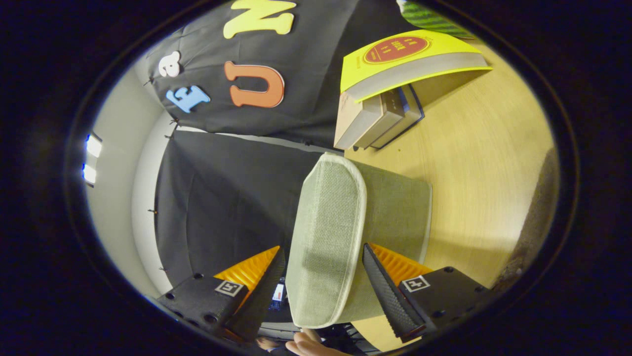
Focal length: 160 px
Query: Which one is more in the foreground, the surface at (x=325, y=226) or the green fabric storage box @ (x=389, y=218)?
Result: the surface at (x=325, y=226)
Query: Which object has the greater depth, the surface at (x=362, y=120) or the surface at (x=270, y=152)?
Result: the surface at (x=270, y=152)
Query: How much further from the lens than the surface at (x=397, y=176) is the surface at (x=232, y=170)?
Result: approximately 30.0 in
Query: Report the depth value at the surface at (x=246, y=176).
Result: approximately 37.3 in
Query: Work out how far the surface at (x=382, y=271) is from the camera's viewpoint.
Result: approximately 3.4 in
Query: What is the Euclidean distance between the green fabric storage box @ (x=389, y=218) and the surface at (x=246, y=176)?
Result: approximately 38.0 in
